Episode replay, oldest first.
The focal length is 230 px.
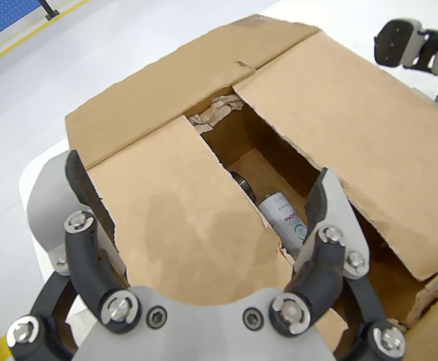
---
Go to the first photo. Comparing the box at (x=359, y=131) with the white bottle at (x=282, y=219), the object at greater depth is the white bottle.
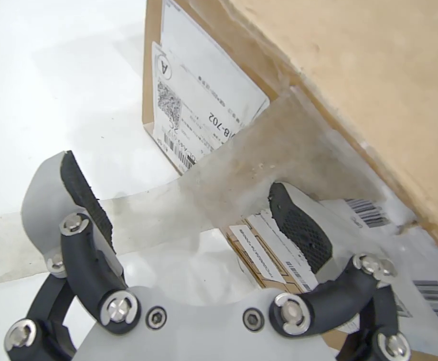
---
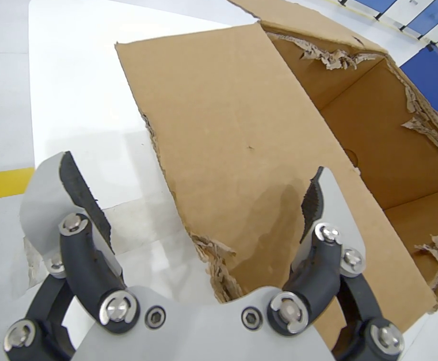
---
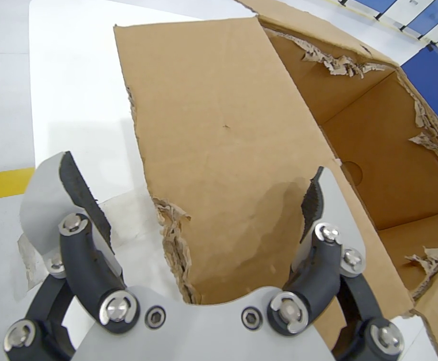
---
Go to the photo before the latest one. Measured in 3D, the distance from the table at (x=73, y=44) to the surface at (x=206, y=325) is 0.36 metres.
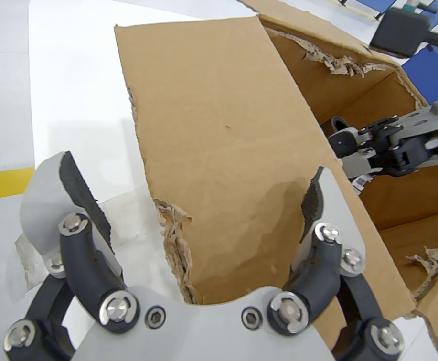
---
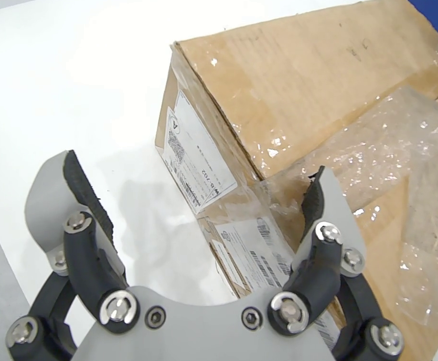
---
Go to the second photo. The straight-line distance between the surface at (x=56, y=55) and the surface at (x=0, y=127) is 0.10 metres.
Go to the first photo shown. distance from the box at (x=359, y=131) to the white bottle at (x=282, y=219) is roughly 0.13 metres
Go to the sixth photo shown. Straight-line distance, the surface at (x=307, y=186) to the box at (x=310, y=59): 0.09 metres.
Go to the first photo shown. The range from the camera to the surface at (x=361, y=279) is 0.08 metres.
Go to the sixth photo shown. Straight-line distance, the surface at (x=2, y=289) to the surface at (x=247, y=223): 0.98 metres.
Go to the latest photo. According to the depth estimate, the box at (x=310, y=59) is 0.16 metres from the camera.
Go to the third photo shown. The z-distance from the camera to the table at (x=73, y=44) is 0.27 metres.
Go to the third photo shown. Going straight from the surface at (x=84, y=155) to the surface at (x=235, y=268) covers 0.20 metres.
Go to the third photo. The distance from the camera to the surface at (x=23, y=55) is 0.92 metres.
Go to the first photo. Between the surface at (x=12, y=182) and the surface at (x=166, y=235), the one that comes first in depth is the surface at (x=166, y=235).
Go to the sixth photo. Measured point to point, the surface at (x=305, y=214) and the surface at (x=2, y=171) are 0.28 metres apart.
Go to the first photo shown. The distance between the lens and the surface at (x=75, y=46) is 1.69 metres.
